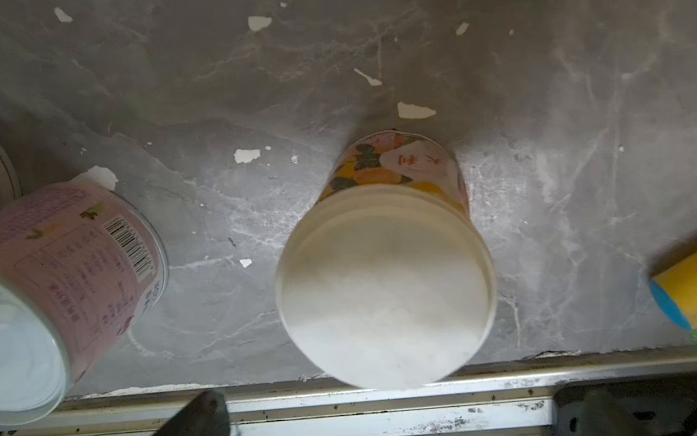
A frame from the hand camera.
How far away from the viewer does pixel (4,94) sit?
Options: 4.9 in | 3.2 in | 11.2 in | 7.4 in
7.4 in

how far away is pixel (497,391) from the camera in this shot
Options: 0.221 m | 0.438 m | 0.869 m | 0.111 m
0.221 m

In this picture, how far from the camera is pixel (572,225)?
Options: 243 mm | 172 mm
172 mm

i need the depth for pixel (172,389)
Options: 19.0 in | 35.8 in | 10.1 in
10.1 in

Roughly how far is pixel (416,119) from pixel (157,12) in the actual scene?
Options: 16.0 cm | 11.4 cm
11.4 cm

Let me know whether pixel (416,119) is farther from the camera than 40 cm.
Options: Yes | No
No

